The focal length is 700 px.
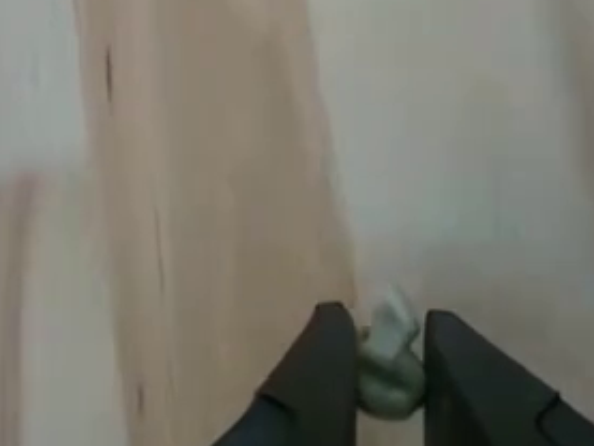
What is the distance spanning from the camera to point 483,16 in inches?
4.92

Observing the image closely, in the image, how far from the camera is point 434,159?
0.122 meters

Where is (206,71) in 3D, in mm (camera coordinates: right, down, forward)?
(-16, -28, 129)

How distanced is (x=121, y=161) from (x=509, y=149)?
70 millimetres

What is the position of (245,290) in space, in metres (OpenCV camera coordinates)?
(-0.009, 0.012, 0.122)

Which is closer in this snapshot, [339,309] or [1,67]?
[339,309]

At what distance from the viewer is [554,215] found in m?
0.119

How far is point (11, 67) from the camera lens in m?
0.133

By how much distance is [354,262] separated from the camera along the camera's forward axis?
0.397ft

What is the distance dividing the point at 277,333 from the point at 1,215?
0.181ft

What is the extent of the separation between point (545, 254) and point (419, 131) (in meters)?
0.031

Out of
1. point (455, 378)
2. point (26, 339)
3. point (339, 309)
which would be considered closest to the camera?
point (455, 378)

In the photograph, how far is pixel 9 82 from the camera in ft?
0.434

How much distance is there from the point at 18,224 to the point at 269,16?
0.060 m

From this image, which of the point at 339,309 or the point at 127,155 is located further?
the point at 127,155

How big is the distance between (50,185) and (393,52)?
67 millimetres

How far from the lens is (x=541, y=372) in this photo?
0.379ft

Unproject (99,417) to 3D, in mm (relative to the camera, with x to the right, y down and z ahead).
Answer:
(-34, 34, 122)

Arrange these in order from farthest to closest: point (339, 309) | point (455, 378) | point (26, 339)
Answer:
point (26, 339) → point (339, 309) → point (455, 378)

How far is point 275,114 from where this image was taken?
126mm

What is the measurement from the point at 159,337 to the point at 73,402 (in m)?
0.019

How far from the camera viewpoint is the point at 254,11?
129mm

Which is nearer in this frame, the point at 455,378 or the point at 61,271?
the point at 455,378
